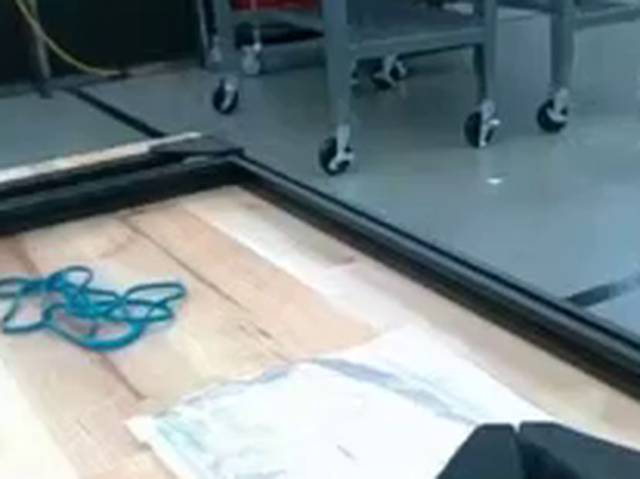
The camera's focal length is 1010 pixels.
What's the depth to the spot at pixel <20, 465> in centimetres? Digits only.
44

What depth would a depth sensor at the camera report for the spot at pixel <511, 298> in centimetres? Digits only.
53

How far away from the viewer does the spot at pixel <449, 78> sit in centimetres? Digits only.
419

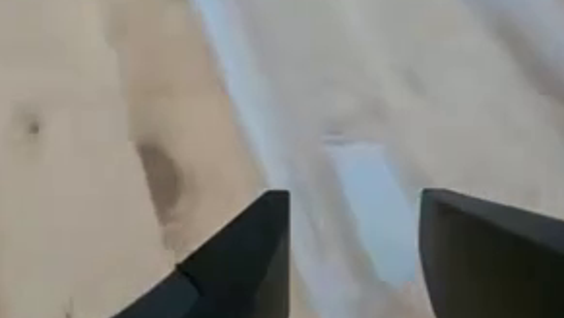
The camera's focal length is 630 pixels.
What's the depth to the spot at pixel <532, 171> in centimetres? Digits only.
22

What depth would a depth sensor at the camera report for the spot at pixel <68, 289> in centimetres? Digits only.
17

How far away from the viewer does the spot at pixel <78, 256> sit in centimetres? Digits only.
18

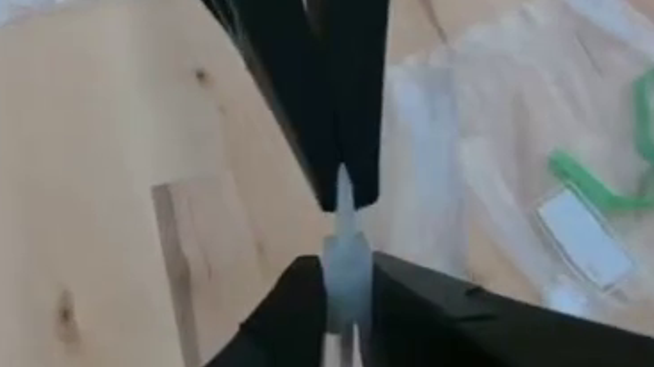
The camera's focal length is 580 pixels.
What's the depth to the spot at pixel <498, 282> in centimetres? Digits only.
28

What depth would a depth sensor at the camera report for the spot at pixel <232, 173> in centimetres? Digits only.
29

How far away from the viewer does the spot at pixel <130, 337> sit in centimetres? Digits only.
26

